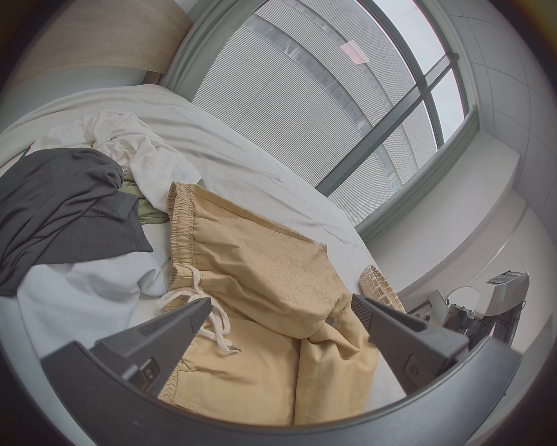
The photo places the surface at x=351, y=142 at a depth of 121 centimetres.
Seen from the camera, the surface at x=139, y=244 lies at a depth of 14 centimetres.
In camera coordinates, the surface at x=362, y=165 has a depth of 125 centimetres.
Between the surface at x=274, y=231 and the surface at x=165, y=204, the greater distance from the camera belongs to the surface at x=274, y=231.
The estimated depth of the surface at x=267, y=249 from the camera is 32 centimetres.
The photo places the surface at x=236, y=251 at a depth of 17 centimetres.
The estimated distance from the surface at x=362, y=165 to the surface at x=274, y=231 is 132 centimetres.
